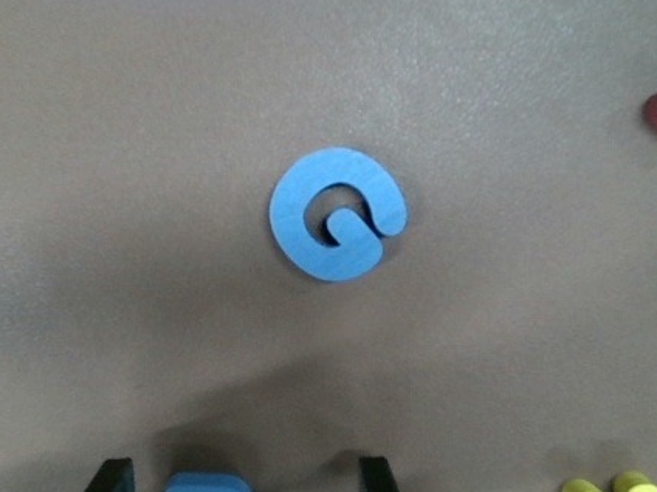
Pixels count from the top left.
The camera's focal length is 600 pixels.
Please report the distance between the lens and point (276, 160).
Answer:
15.0 centimetres
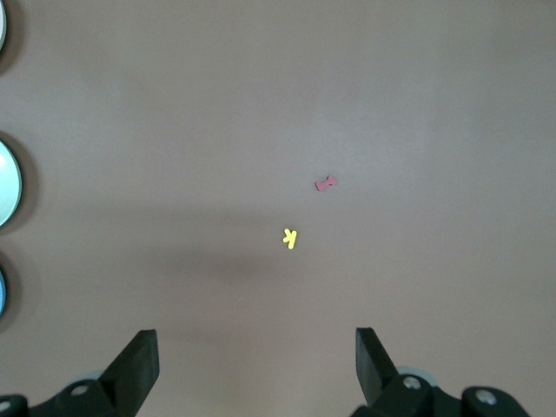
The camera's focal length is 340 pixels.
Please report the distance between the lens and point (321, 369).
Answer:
62.8 centimetres
